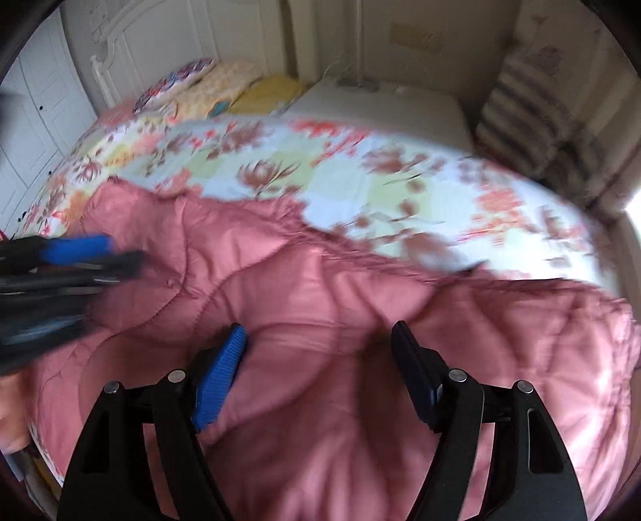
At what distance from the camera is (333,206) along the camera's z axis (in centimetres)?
20.6

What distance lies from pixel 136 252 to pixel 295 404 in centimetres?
12.5

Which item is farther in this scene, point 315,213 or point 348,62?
point 348,62

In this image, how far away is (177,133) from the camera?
30.9 centimetres

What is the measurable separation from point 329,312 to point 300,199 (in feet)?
0.408

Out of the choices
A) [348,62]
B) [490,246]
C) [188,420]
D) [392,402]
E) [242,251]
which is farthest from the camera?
[348,62]

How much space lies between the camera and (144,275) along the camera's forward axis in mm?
124

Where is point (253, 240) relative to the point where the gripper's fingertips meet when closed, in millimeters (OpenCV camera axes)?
(-41, -50, 6)

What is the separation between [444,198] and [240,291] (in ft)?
0.638

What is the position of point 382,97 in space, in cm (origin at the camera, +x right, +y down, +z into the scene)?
(18.2, -51.0, 61.7)

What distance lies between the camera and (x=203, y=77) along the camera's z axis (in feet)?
2.058

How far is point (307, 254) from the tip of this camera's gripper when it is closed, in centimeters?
4.3

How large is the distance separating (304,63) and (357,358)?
981 mm

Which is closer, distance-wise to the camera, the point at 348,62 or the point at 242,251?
the point at 242,251

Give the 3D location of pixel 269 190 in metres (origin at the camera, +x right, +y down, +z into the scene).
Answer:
(-0.050, -0.069, 0.221)

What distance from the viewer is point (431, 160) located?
0.234 meters

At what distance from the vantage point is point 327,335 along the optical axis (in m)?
0.114

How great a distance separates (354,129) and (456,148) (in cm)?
38.4

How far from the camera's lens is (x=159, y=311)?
117 mm

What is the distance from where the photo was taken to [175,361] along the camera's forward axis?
10.1cm

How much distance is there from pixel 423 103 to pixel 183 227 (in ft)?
2.552

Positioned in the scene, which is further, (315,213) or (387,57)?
(387,57)

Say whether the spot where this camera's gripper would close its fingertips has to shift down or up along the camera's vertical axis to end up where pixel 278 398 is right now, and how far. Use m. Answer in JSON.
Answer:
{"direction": "down", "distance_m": 0.022}

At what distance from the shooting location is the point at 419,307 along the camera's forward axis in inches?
4.85

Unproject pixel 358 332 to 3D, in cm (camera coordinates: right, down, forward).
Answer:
(1.7, 3.4, 11.7)

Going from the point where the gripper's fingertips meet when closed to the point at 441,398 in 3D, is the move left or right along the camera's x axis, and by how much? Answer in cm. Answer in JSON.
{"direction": "right", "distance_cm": 3.7}

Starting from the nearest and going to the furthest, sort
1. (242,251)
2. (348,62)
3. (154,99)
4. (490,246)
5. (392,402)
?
(392,402) → (242,251) → (490,246) → (154,99) → (348,62)
